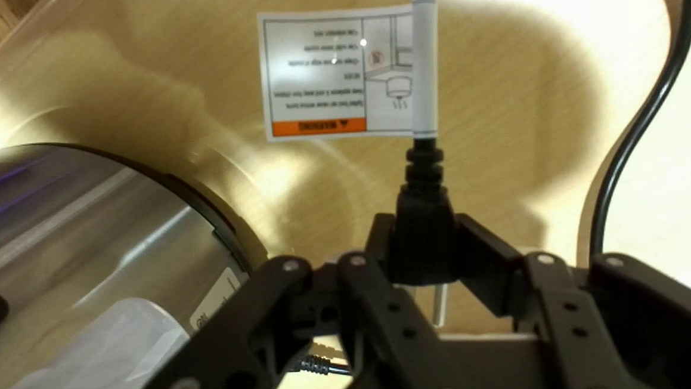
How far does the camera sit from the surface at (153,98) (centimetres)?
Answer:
It's about 30.8 cm away.
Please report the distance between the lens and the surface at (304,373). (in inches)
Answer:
Around 15.1 in.
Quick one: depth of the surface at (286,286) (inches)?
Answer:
The camera is 4.5 in from the surface at (286,286).
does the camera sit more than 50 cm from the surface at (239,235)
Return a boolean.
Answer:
false
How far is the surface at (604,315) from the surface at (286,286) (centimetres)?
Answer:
I'd say 8.6 cm.
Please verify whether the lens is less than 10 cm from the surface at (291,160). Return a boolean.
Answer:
false
